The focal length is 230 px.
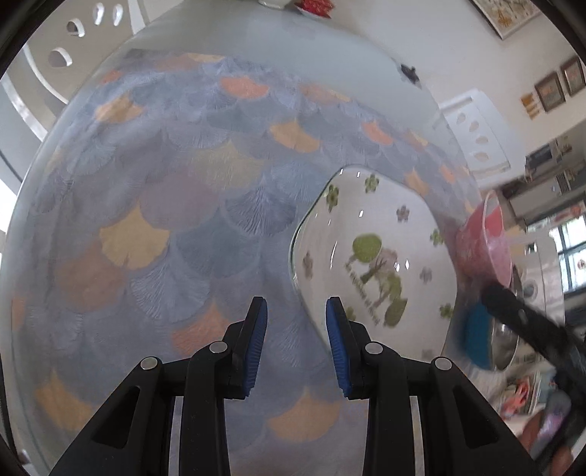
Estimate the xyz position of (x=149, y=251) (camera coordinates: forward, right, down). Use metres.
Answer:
(0.137, -0.097, 0.009)

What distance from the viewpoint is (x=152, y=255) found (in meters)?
0.137

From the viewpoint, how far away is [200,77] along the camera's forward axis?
0.208 meters

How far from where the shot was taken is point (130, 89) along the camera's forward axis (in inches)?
6.61

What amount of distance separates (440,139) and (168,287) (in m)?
0.569

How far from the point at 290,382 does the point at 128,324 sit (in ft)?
0.389

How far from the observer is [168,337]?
0.125m

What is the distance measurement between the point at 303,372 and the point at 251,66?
34.8 centimetres

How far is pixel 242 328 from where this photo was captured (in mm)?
90

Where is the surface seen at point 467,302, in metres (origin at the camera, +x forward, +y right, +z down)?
(0.264, 0.256, 0.093)

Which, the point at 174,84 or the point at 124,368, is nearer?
the point at 124,368

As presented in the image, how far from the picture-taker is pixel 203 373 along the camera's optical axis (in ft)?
0.204

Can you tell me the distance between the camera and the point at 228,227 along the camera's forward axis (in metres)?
0.166

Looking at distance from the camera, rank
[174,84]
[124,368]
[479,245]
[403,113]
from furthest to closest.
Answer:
[403,113] → [479,245] → [174,84] → [124,368]

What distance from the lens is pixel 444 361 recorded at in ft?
0.202

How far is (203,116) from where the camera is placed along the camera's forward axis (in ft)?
0.623

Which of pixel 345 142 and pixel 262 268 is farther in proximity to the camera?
pixel 345 142

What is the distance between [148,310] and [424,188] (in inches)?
14.05

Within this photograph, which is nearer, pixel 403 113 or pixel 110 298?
pixel 110 298

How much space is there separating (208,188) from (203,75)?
0.537 ft

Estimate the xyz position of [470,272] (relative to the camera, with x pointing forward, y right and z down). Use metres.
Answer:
(0.266, 0.259, 0.049)

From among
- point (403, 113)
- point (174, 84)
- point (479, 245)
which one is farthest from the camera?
point (403, 113)

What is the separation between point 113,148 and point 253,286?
168 millimetres
